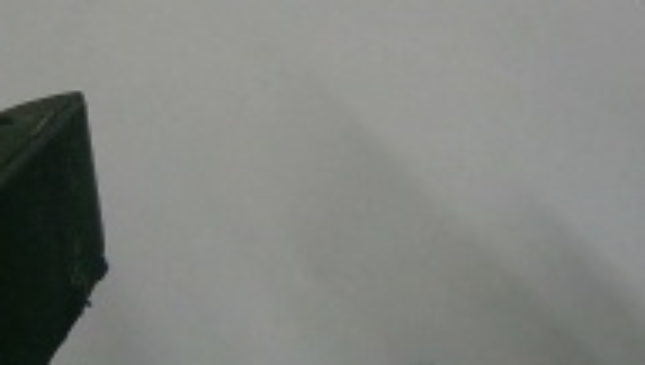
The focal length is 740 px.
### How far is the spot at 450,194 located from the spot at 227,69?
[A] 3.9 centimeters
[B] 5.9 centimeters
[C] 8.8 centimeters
B

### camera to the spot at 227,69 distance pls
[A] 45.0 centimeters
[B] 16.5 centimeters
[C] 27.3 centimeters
B

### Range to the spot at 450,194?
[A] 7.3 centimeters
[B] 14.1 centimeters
B

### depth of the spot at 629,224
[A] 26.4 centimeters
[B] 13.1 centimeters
B

